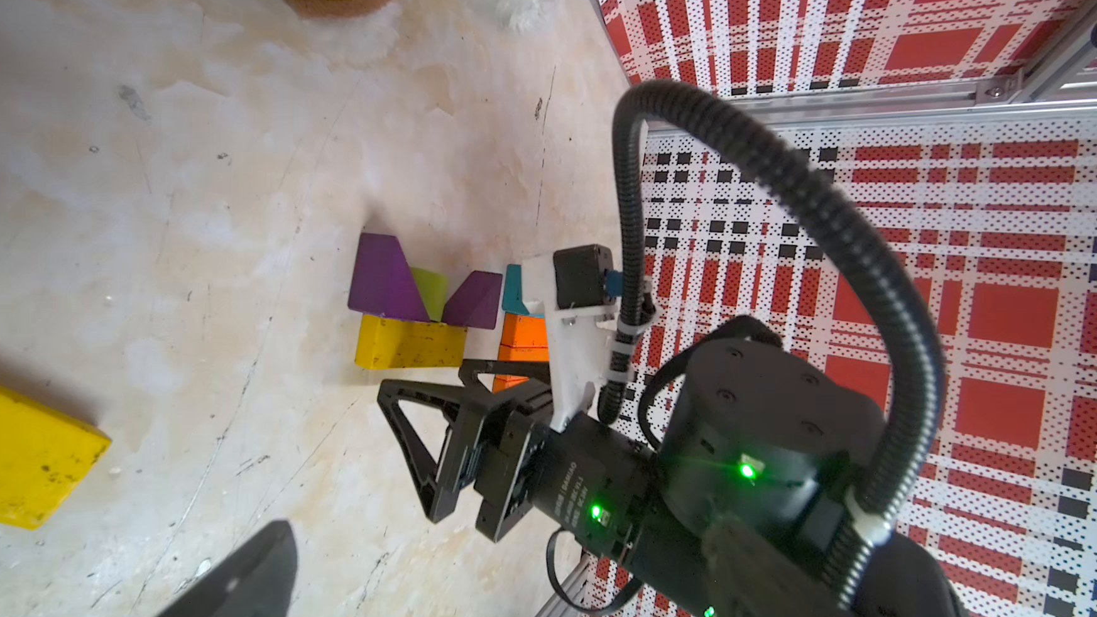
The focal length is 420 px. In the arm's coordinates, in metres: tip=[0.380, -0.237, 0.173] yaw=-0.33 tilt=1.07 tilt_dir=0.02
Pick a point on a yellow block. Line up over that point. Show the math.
Yellow block: at (18, 471)
Spot straight below the gripper: (172, 404)
Error right in the image ≈ -0.045 m
Error up in the image ≈ -0.002 m
Image right, in the arm's axes = (cos(yaw), sin(yaw)) = (cos(-0.33), sin(-0.33)) = (0.946, -0.324)
Image up, in the arm's axes = (-sin(yaw), cos(yaw)) = (0.324, 0.946)
Move = error right · image right + error up · image up = -0.045 · (0.946, -0.324) + (-0.002) · (0.324, 0.946) = (-0.043, 0.013) m
Target = tip + move = (0.380, -0.237) + (-0.043, 0.013) = (0.337, -0.224) m
Distance to move = √((-0.043)² + 0.013²) = 0.045 m
Lined up already (within 0.02 m)? 0.045 ≥ 0.02, so no
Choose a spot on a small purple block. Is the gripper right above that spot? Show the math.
Small purple block: at (470, 309)
Spot straight below the gripper: (172, 404)
Error right in the image ≈ 0.184 m
Error up in the image ≈ 0.011 m
Image right, in the arm's axes = (cos(yaw), sin(yaw)) = (cos(-0.33), sin(-0.33)) = (0.946, -0.324)
Image up, in the arm's axes = (-sin(yaw), cos(yaw)) = (0.324, 0.946)
Move = error right · image right + error up · image up = 0.184 · (0.946, -0.324) + 0.011 · (0.324, 0.946) = (0.178, -0.049) m
Target = tip + move = (0.380, -0.237) + (0.178, -0.049) = (0.558, -0.286) m
Distance to move = √(0.178² + (-0.049)²) = 0.185 m
Lined up (within 0.02 m)? 0.185 ≥ 0.02, so no
